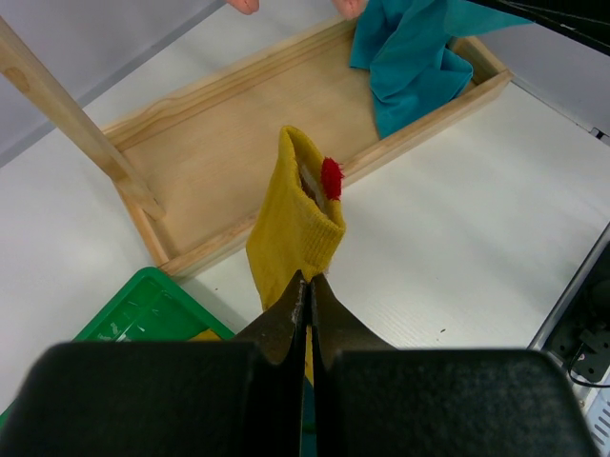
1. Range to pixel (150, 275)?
42.2 centimetres
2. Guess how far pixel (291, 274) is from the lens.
14.5 centimetres
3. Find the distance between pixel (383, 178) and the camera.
54.4 centimetres
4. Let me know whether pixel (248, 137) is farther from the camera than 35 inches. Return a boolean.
false
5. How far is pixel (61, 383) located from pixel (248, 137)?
54.5 centimetres
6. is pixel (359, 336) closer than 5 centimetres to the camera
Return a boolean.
false
